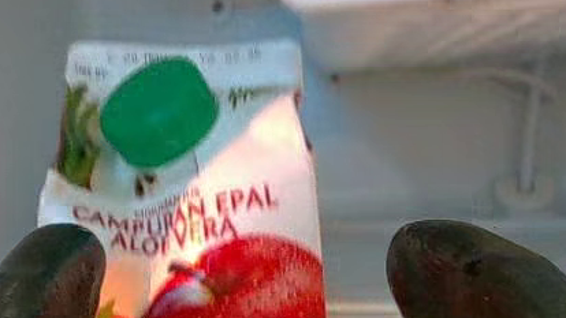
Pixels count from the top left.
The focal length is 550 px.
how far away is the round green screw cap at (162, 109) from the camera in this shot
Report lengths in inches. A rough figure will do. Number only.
6
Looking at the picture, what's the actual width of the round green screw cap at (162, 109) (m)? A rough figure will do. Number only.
0.03
